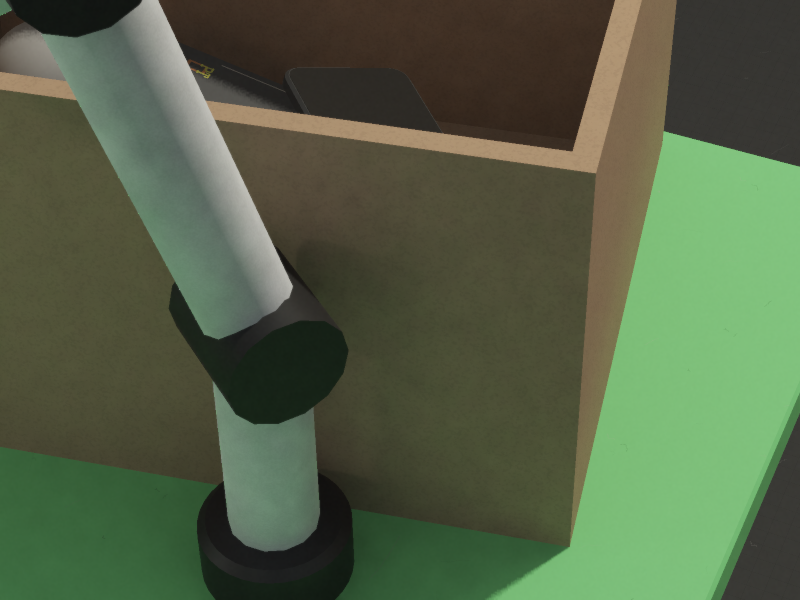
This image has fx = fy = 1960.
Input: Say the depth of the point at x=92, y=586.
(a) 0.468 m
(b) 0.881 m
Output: (b)
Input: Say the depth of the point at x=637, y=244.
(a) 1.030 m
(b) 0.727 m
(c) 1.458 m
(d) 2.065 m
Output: (a)
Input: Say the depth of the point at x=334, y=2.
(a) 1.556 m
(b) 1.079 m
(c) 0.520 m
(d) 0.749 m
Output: (b)
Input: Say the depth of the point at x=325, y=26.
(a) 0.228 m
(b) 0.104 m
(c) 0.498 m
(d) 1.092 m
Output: (d)
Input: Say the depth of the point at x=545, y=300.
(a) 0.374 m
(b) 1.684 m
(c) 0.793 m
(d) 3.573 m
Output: (c)
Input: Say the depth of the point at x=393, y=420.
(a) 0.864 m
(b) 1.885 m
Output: (a)
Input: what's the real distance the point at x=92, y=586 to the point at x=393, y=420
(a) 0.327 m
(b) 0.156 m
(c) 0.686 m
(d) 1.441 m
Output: (b)
